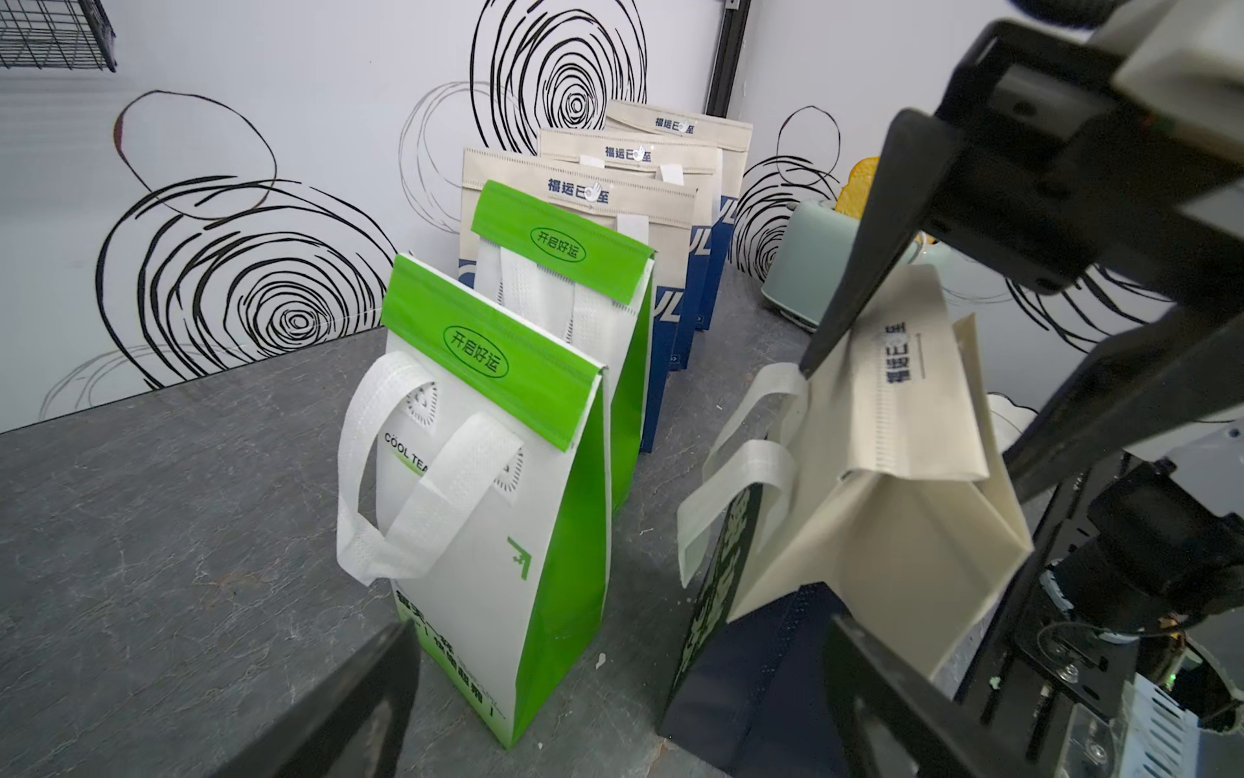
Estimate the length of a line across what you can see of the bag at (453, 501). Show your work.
Actual span ~ 14.9 cm
Opposite edges: (338, 464), (608, 551)
Span in pixels = sqrt((608 - 338)**2 + (551 - 464)**2) = 284 px
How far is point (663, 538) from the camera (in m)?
0.415
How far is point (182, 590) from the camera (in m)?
0.341
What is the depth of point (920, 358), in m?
0.138
